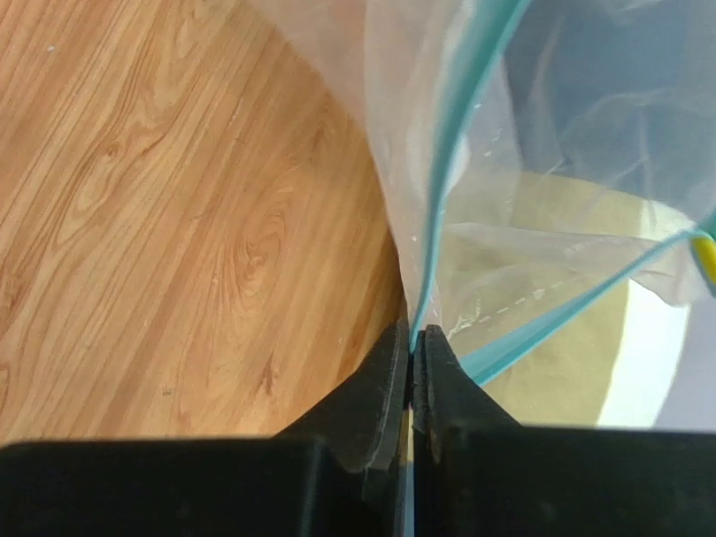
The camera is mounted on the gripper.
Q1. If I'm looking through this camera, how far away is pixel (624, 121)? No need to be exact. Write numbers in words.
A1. twenty-five centimetres

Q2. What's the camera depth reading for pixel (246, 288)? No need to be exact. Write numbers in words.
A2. thirty centimetres

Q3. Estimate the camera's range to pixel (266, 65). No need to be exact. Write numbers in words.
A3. thirty centimetres

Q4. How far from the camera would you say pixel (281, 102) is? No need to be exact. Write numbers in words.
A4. thirty-one centimetres

